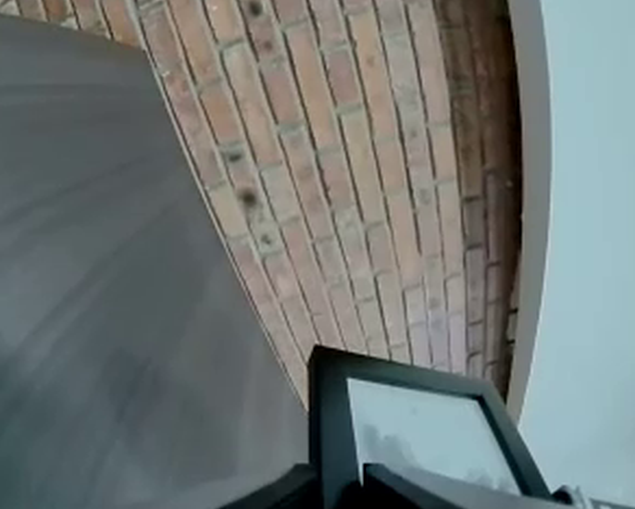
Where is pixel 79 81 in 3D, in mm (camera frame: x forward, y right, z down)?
(348, -291, -220)

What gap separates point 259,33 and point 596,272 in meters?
0.901

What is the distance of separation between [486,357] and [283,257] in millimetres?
725

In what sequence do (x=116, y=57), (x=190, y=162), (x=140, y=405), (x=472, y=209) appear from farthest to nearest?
(x=472, y=209) → (x=190, y=162) → (x=116, y=57) → (x=140, y=405)

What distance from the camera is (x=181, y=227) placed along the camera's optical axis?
545mm

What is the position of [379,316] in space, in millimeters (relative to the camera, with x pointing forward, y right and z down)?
(840, 162, 161)

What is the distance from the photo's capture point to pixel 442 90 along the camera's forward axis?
0.626 metres

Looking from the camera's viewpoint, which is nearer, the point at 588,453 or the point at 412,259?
the point at 412,259

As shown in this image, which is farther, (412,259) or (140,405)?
(412,259)

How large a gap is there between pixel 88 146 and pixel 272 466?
2.010 ft

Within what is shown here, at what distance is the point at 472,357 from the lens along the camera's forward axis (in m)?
0.936

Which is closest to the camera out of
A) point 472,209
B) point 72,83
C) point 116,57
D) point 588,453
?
point 72,83

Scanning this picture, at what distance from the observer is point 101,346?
28.1 centimetres

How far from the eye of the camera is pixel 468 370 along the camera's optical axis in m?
0.960

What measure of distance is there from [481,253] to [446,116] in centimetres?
35.1

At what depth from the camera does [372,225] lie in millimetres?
737

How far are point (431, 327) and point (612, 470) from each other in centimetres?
148.3

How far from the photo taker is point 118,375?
0.290 m

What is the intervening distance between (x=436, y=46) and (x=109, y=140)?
59.2 cm

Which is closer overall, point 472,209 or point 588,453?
point 472,209

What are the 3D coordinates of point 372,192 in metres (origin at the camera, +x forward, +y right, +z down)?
(0.707, 0.118, -0.136)

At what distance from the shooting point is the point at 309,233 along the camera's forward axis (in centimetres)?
73.4

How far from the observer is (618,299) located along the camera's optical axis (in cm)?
67.0
